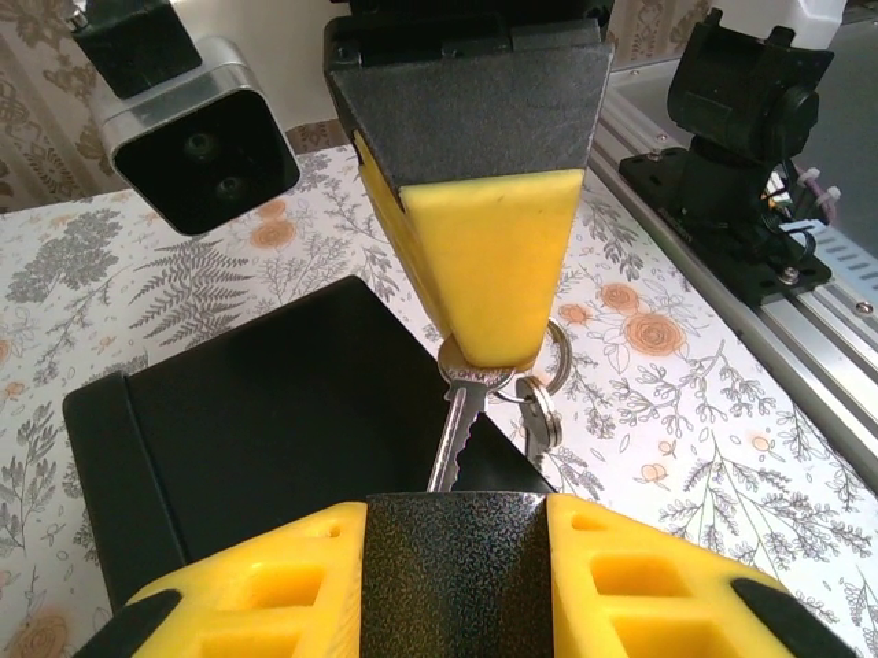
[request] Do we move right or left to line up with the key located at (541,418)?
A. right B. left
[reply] A.
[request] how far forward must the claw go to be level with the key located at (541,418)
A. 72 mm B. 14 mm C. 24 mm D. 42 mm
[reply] C.
